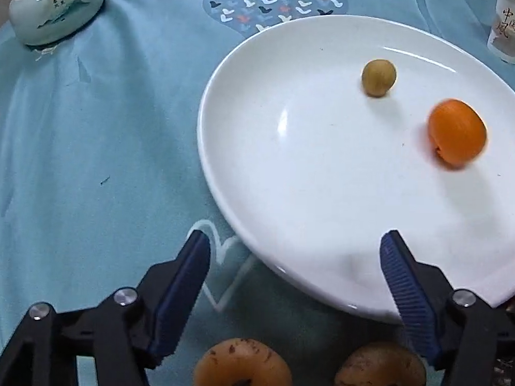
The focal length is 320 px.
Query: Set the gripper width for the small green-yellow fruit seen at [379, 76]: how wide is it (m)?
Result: 0.027 m
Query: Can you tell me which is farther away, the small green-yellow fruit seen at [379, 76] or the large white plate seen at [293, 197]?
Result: the small green-yellow fruit
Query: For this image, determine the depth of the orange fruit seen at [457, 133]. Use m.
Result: 0.182 m
